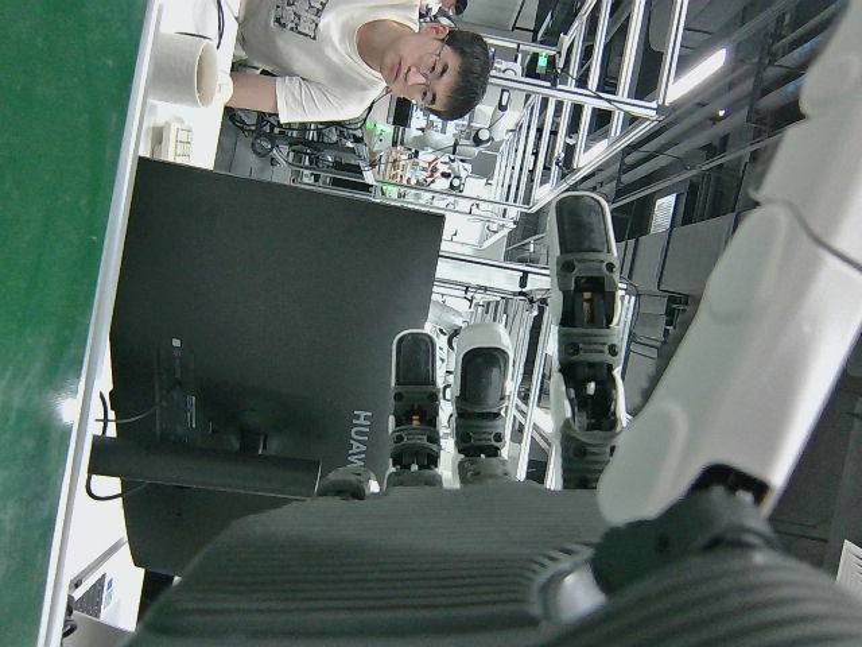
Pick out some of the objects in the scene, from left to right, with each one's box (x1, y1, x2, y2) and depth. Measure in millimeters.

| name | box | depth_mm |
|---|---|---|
| black computer monitor | [110, 159, 443, 574] | 608 |
| white paper roll | [148, 32, 220, 106] | 753 |

